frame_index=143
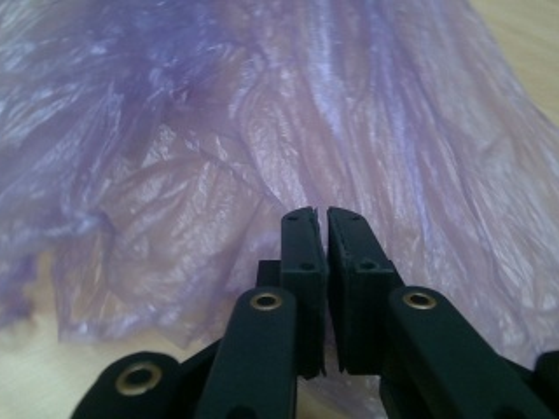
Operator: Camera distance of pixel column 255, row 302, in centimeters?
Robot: 6.8
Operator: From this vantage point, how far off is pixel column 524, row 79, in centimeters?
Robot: 15.6
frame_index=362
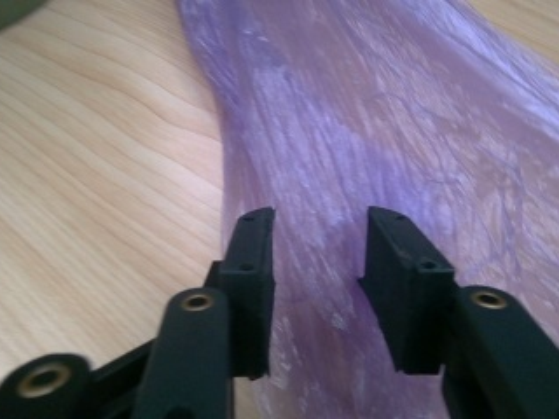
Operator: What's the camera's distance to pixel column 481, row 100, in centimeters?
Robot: 18.7
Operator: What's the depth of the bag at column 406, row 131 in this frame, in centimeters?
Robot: 17.1
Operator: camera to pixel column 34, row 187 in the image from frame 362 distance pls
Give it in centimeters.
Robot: 14.0
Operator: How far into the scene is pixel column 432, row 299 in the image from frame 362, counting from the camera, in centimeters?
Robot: 7.2
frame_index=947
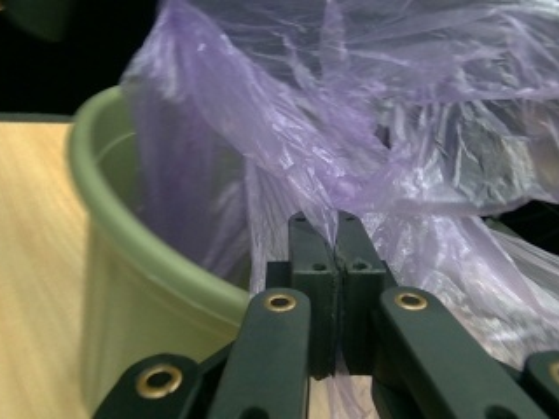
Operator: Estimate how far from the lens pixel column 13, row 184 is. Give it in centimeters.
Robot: 39.7
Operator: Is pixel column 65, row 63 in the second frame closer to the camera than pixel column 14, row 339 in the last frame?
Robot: Yes
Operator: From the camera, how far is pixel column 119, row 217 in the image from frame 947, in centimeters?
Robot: 13.7
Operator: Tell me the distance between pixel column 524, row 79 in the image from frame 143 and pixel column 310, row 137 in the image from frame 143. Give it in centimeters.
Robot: 10.1
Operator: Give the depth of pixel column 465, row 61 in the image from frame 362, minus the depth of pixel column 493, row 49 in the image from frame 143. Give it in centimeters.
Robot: 3.8
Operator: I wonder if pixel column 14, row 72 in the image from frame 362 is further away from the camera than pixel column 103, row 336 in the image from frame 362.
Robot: Yes
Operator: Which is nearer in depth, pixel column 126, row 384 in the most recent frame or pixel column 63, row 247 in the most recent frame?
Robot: pixel column 126, row 384 in the most recent frame
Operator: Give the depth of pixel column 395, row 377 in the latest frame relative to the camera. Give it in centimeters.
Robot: 6.6
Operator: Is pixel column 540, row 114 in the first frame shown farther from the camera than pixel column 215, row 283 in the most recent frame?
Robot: Yes
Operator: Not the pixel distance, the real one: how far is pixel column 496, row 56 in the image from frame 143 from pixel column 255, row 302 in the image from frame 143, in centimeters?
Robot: 15.9
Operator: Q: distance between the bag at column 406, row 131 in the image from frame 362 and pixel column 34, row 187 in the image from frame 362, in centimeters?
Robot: 15.3
